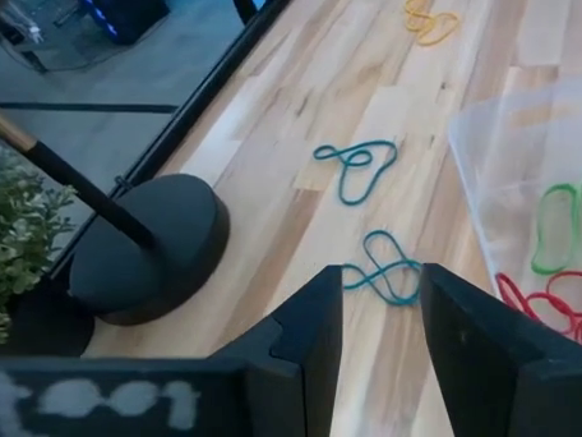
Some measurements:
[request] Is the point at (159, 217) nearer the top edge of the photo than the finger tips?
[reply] yes
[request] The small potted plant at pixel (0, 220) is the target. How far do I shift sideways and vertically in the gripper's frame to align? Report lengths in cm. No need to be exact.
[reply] left by 23 and down by 4
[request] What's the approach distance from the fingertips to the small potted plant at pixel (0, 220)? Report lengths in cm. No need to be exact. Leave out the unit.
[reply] 14
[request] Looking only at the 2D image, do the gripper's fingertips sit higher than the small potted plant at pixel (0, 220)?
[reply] no
